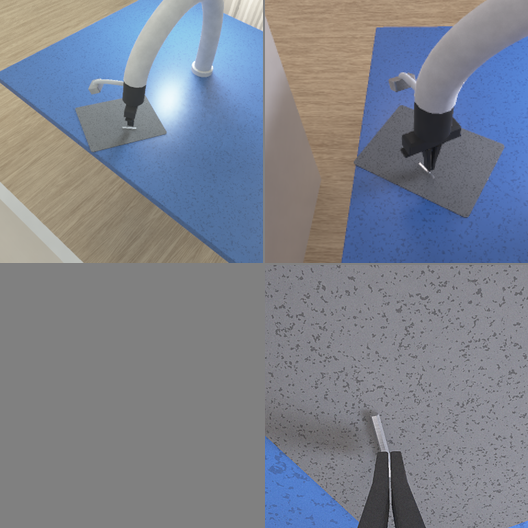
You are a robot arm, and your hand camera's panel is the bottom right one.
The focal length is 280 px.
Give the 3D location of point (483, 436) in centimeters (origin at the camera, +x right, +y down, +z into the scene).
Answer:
(5.5, 2.5, 17.8)

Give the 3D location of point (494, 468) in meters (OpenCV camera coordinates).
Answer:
(0.066, 0.049, 0.191)

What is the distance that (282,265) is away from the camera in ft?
0.42

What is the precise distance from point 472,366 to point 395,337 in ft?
0.15

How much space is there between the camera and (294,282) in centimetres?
13.3

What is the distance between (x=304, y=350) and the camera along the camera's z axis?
150 mm

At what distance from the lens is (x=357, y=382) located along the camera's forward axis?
159 millimetres

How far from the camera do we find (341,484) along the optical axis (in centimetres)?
19.9

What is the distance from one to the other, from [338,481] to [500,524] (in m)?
0.13

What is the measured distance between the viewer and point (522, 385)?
0.16 meters

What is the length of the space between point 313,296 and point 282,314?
1.9 centimetres

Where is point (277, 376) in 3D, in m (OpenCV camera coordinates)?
(-0.068, -0.012, 0.157)

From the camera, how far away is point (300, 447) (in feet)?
0.60

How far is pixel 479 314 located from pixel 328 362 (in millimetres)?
83

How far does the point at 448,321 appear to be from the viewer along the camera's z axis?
143 millimetres

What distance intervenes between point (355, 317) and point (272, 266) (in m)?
0.04

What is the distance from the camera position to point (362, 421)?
0.17 meters
